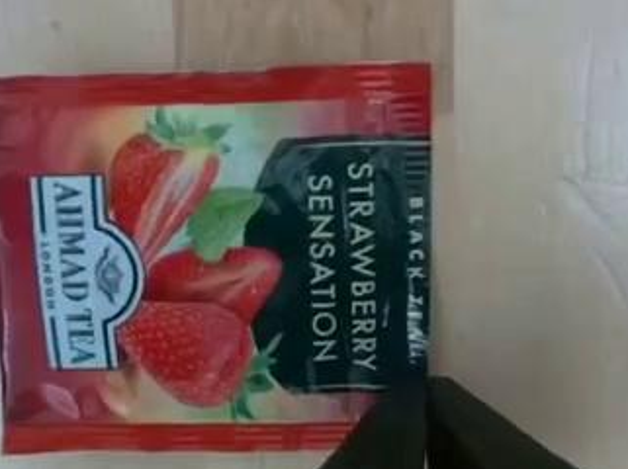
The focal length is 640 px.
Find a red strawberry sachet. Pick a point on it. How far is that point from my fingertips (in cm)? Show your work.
Where the fingertips would meet: pixel (424, 398), depth ≈ 10.9 cm
Red strawberry sachet: pixel (206, 200), depth ≈ 8.4 cm
Forward = object depth − fingertip depth = 8.4 − 10.9 = -2.5 cm
Right of the fingertips ≈ -3.1 cm
Down from the fingertips ≈ -3.0 cm
Total distance = √(forward² + right² + down²) = √((-2.5)² + (-3.1)² + (-3.0)²) = 5.0 cm
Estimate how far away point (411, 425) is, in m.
0.085
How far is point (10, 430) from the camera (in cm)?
9.5
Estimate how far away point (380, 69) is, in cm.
8.0
